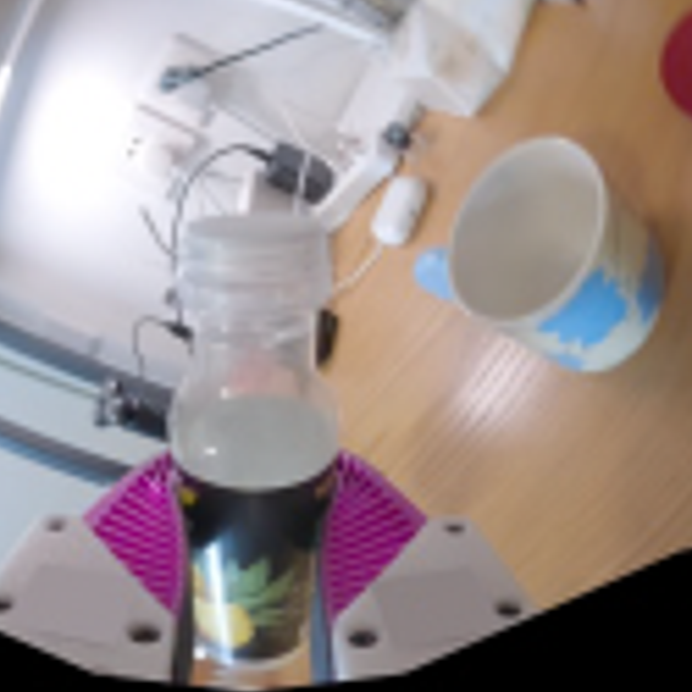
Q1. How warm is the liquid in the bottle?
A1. I can't tell from a photo.

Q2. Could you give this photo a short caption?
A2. A gripper with magenta fingers holds a clear bottle near a blue-patterned cup on a wooden table.

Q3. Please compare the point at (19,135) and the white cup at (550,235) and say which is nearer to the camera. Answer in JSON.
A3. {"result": "white cup"}

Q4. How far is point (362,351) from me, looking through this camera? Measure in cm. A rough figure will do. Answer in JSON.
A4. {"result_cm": 40}

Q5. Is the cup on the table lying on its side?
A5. No, it's upright.

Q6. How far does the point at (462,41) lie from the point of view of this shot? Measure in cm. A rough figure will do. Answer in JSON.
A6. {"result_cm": 32}

